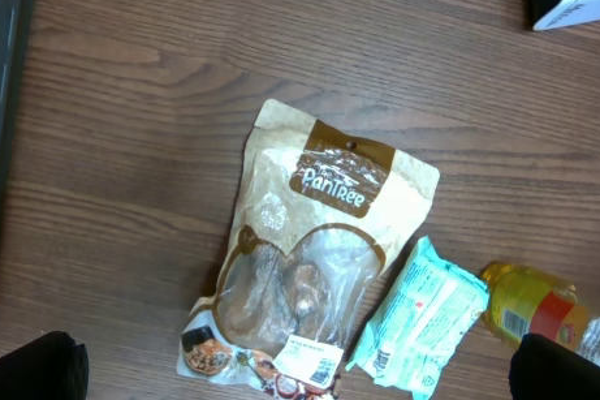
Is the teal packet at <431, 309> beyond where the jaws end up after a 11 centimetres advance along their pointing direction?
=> yes
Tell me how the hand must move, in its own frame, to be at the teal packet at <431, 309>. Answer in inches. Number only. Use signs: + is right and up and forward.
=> 4.6, -5.9, 7.8
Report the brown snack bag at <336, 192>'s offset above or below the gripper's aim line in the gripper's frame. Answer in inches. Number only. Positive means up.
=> -2.5
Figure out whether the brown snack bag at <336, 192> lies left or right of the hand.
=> right
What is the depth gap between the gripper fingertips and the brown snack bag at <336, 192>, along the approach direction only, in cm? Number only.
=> 23.8
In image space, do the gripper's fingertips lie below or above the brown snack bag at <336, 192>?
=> below
